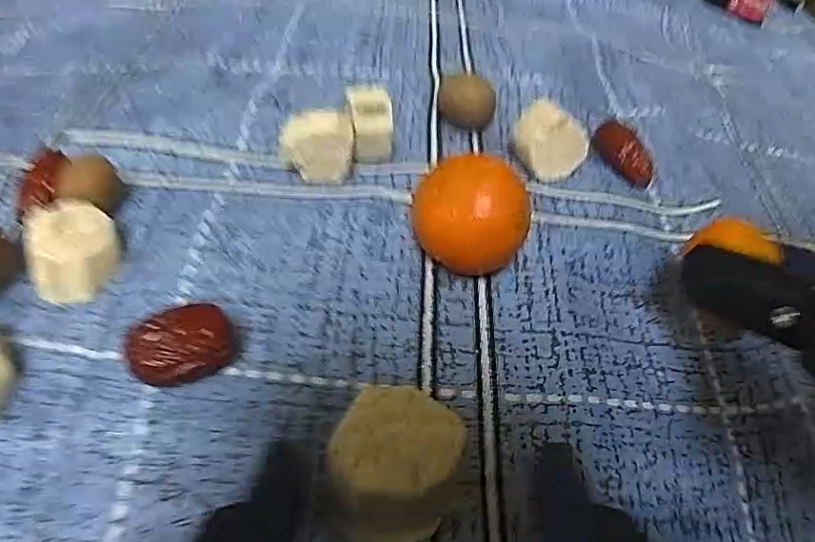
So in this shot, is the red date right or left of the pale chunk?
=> Left
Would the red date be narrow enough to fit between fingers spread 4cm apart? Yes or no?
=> Yes
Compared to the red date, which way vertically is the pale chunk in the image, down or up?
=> Down
